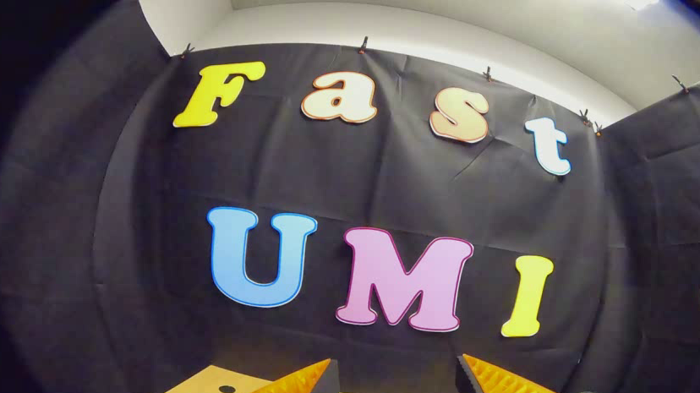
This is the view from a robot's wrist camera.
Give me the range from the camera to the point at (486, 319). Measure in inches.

26.9

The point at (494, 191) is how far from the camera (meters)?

0.787

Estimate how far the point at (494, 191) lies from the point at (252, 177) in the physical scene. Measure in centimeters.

76.4

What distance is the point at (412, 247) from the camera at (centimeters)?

73.8

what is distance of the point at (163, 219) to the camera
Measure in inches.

30.7

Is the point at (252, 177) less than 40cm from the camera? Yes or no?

no

